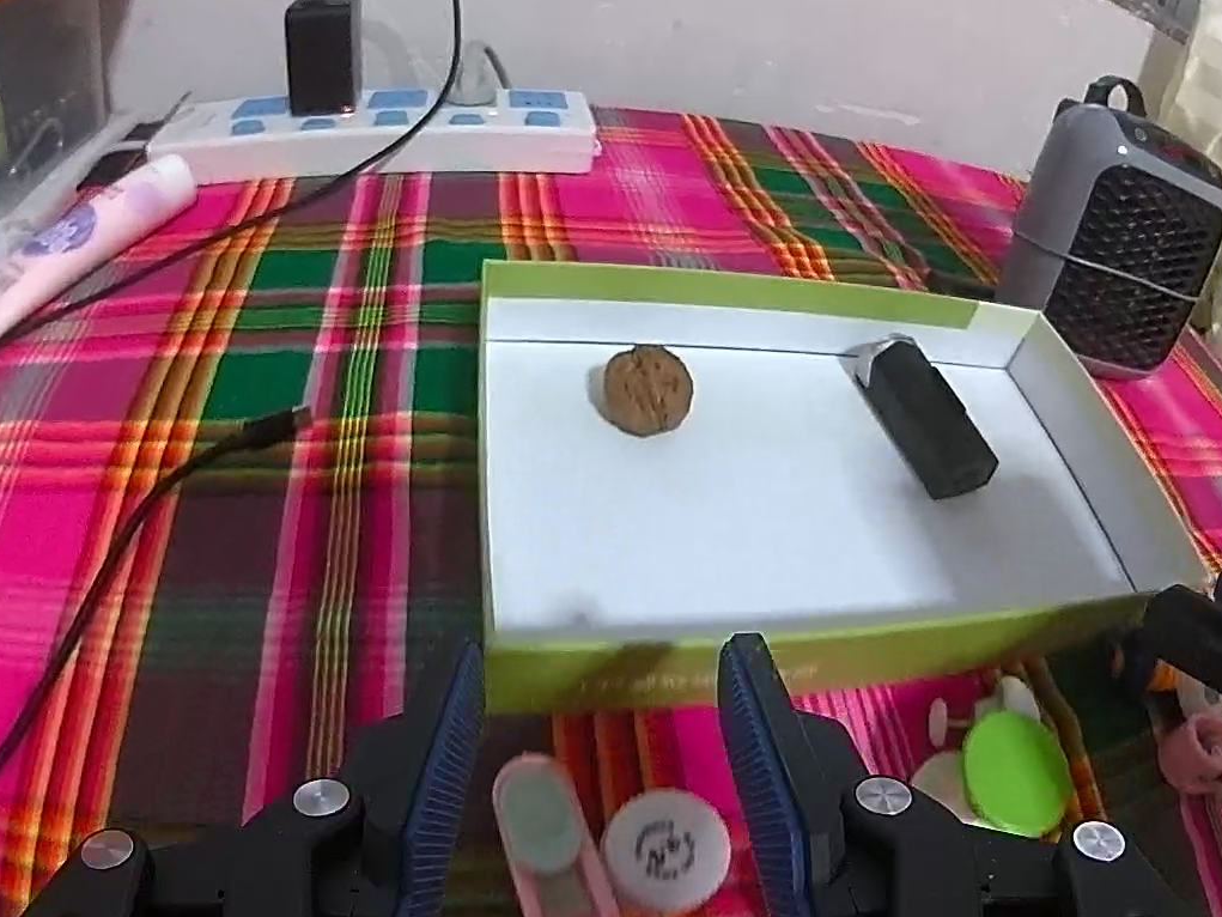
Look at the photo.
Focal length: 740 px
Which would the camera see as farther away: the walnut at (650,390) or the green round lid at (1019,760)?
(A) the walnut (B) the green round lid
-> A
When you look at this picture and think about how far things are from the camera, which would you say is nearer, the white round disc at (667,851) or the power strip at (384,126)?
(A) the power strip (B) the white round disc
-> B
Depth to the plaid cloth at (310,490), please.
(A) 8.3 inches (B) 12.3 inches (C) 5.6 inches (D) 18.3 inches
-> A
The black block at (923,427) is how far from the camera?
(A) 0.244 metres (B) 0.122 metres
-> A
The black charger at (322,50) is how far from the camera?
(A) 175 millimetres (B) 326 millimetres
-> B
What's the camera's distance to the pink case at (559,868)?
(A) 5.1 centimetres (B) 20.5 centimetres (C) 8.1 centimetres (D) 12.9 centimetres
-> D
